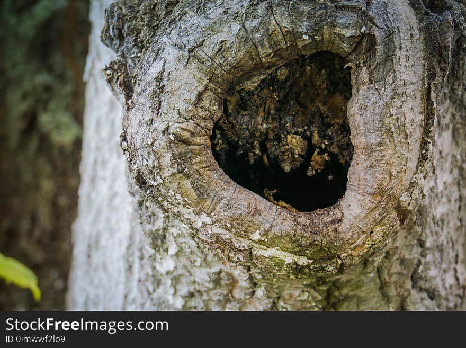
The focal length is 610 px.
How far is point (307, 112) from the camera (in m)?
0.390
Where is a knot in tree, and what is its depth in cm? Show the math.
Pixel: (290, 134)
Edges: (263, 196), (325, 52)
Span in pixels = sqrt((325 - 263)^2 + (196 - 52)^2) = 157 px
Actual span: about 10.0 cm
Distance from the camera = focal length * actual span / span in pixels = 610 * 10.0 / 157 = 38.9 cm
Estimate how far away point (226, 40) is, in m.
0.345
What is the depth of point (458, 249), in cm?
42.6
